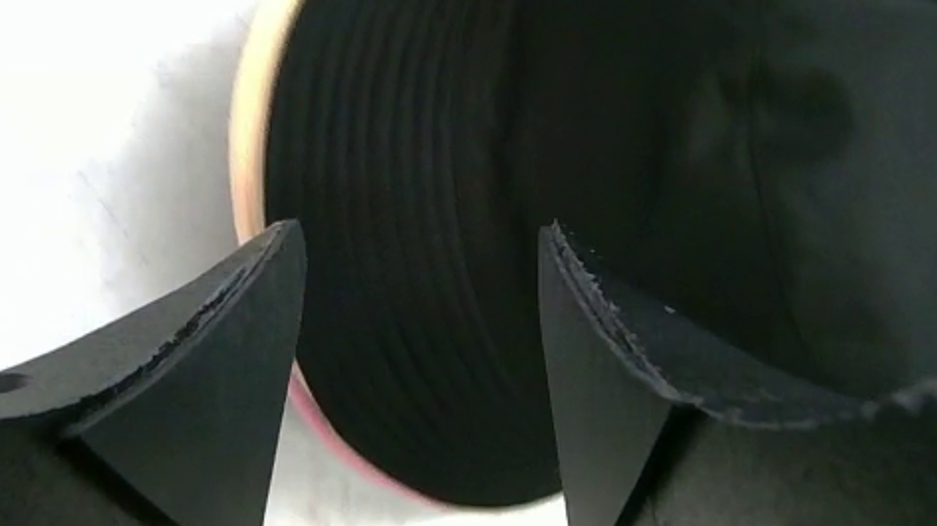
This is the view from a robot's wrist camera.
**Tell me the gap between the fingertips and the pink brim at (340, 453). (Unit: millimetres)**
136 millimetres

